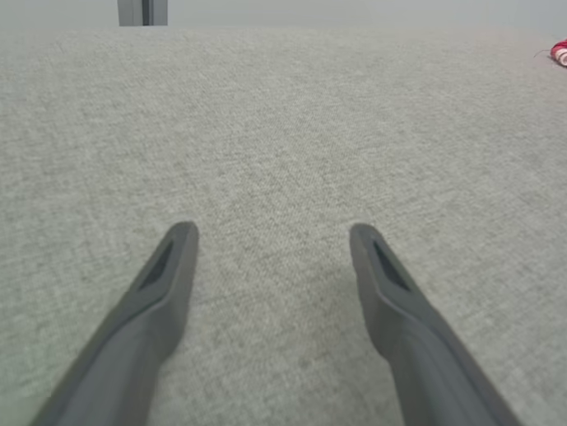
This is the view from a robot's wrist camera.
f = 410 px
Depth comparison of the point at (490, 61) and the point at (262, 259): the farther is the point at (490, 61).
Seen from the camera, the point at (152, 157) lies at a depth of 13.3 centimetres.
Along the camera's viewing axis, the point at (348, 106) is 18.1 centimetres out.
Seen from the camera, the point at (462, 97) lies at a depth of 21.0 centimetres.
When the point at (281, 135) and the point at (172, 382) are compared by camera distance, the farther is the point at (281, 135).
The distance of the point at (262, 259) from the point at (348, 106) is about 9.9 centimetres.
